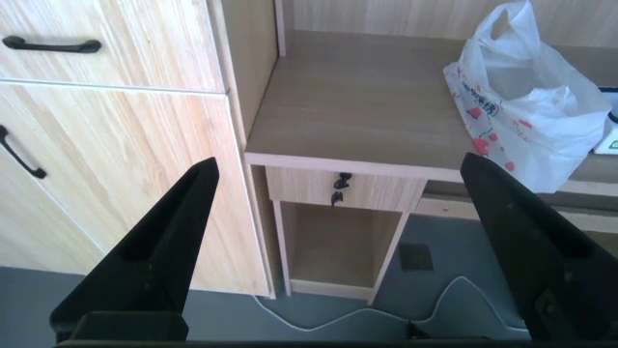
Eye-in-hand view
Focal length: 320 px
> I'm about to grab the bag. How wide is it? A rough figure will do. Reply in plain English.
The real width of the bag is roughly 29 cm.
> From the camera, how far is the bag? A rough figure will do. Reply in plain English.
The depth at the bag is 44 cm.
